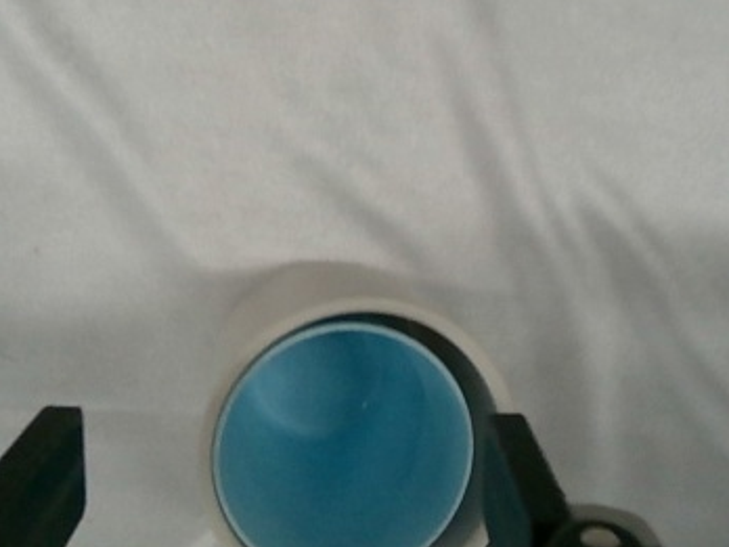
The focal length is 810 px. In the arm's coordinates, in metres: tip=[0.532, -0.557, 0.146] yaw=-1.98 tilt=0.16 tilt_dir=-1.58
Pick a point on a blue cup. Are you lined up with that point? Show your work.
Blue cup: pixel (344, 447)
Where the gripper would land: (266, 370)
Offset right in the image: about 0.032 m
Offset up in the image: about -0.051 m
Image right, in the arm's axes = (cos(yaw), sin(yaw)) = (cos(-1.98), sin(-1.98)) = (-0.398, -0.917)
Image up, in the arm's axes = (-sin(yaw), cos(yaw)) = (0.917, -0.398)
Move = offset right * image right + offset up * image up = 0.032 * (-0.398, -0.917) + (-0.051) * (0.917, -0.398) = (-0.060, -0.009) m
Goal = tip + move = (0.532, -0.557) + (-0.060, -0.009) = (0.472, -0.566) m
Length of the move = sqrt((-0.060)^2 + (-0.009)^2) = 0.061 m
Lined up (within 0.02 m)? 0.061 >= 0.02, so no
